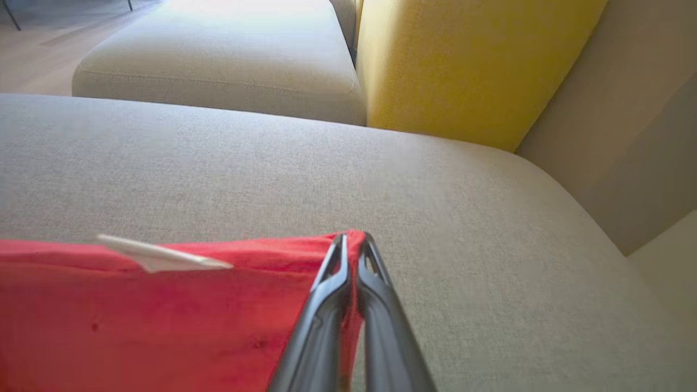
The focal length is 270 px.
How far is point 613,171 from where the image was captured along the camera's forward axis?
0.39 meters

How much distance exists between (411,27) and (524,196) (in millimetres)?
325

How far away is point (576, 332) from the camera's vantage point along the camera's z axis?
0.654 feet

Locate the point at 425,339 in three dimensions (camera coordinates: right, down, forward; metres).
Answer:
(0.051, 0.081, 0.178)

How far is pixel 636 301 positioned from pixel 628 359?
0.254ft

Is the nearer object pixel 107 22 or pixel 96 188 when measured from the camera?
pixel 96 188

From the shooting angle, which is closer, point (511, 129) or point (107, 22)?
point (511, 129)

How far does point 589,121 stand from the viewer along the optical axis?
16.94 inches

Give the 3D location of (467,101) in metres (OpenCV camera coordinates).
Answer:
(0.212, -0.209, 0.476)

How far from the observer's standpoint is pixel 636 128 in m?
0.36

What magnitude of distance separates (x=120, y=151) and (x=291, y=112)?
329 millimetres

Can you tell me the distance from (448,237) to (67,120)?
1.460 feet

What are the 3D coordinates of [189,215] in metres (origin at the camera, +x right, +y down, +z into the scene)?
(-0.129, -0.002, 0.217)

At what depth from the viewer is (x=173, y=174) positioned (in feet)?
0.82

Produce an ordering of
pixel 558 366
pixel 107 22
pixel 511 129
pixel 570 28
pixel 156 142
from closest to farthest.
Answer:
1. pixel 558 366
2. pixel 156 142
3. pixel 570 28
4. pixel 511 129
5. pixel 107 22

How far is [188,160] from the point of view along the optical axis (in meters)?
0.27

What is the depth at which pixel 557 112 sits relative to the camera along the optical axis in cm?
49.1

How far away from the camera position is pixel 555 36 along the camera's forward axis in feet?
1.28

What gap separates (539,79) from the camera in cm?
43.3

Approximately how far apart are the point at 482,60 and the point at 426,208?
0.32 meters

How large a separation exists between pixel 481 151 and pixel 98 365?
474 millimetres

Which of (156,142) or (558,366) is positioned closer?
(558,366)

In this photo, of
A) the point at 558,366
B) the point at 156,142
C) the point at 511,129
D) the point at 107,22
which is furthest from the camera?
the point at 107,22
